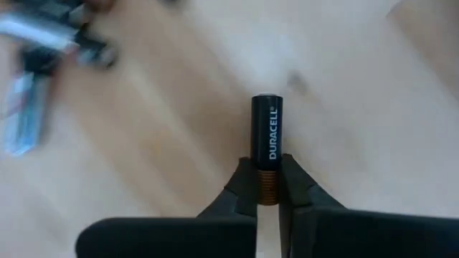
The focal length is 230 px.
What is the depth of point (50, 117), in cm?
11.9
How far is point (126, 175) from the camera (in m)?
0.120
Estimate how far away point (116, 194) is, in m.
0.121
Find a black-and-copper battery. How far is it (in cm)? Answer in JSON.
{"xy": [267, 136], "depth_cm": 9.6}
